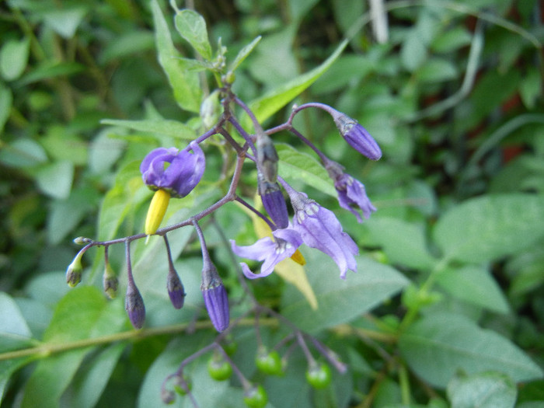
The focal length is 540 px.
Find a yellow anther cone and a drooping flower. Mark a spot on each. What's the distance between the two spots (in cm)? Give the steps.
Yellow anther cone: at (156, 210), depth ≈ 7.1 cm
Drooping flower: at (169, 179), depth ≈ 6.9 cm
Gap across the image ≈ 0.5 cm
Depth gap = 7.1 - 6.9 = 0.2 cm
Straight-line distance = √(gap across the image² + depth gap²) = √(0.5² + 0.2²) = 0.5 cm
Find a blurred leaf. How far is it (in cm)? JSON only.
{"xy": [340, 291], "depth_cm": 9.9}
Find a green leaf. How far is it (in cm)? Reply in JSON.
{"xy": [461, 350], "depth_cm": 10.9}
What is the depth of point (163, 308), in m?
0.111
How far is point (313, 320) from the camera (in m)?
0.098
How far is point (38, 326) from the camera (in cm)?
10.7
